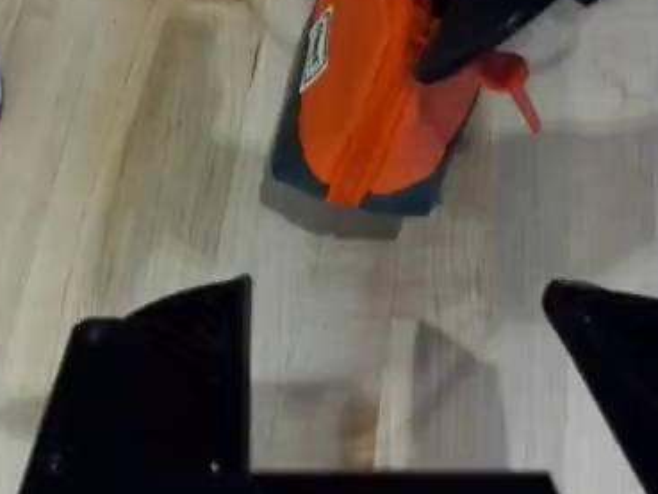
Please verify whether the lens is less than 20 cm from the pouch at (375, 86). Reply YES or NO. NO.
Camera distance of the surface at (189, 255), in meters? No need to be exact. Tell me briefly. The surface at (189, 255) is at a depth of 0.33 m.
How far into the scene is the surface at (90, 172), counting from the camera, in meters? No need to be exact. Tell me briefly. The surface at (90, 172) lies at roughly 0.33 m from the camera.
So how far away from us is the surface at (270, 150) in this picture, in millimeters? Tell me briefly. The surface at (270, 150) lies at roughly 351 mm from the camera.
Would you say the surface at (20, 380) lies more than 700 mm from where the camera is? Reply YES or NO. NO.
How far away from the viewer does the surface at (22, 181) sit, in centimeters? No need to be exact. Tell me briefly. The surface at (22, 181) lies at roughly 32 cm from the camera.
